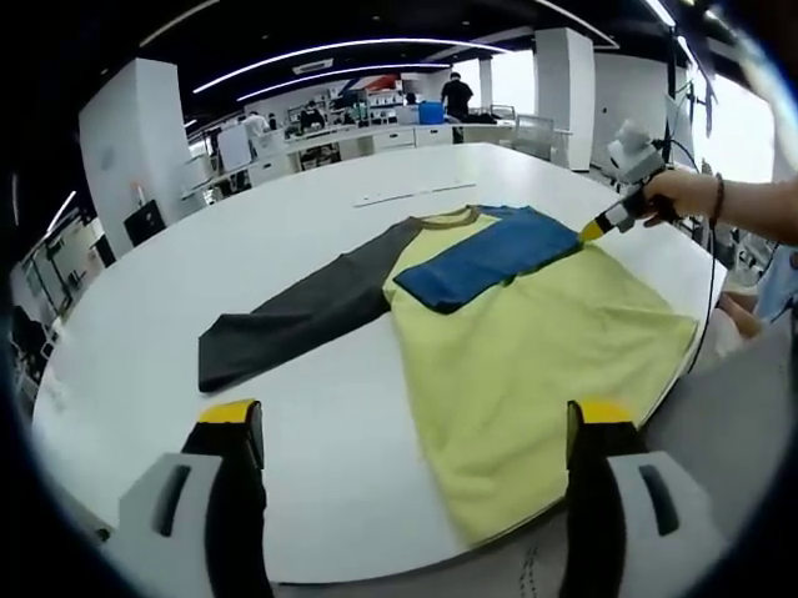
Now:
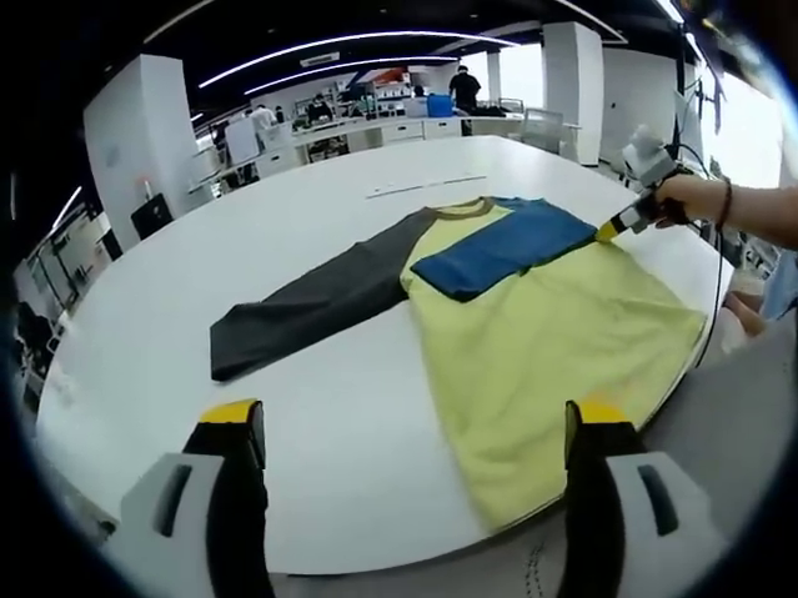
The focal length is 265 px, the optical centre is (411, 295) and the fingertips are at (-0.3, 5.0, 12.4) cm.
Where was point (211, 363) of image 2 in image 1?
[199, 375]
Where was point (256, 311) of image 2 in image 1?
[242, 322]
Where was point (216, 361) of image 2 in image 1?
[203, 372]
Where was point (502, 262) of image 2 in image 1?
[486, 272]
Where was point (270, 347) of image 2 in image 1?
[255, 360]
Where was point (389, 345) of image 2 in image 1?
[371, 358]
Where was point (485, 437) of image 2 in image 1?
[465, 451]
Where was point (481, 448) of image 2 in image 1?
[461, 463]
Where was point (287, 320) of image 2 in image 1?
[272, 332]
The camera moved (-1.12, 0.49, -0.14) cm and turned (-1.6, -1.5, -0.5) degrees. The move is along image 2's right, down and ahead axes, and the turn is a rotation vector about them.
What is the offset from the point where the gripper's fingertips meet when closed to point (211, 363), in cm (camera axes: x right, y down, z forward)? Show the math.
Same point in image 1: (199, 375)
Lens distortion: too large to triangulate
Depth by eye ≈ 22.9 cm
Right of the camera ≈ -22.7 cm
Down from the camera ≈ 7.8 cm
Offset = (right, down, depth) − fingertips = (-22.7, 7.8, 22.9) − (-0.3, 5.0, 12.4) = (-22.4, 2.8, 10.5) cm
Between the fingers? no
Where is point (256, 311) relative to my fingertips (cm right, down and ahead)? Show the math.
Same point in image 1: (242, 322)
Lens distortion: too large to triangulate
Depth by eye ≈ 27.6 cm
Right of the camera ≈ -18.4 cm
Down from the camera ≈ 1.9 cm
Offset = (right, down, depth) − fingertips = (-18.4, 1.9, 27.6) − (-0.3, 5.0, 12.4) = (-18.1, -3.1, 15.2) cm
Between the fingers? no
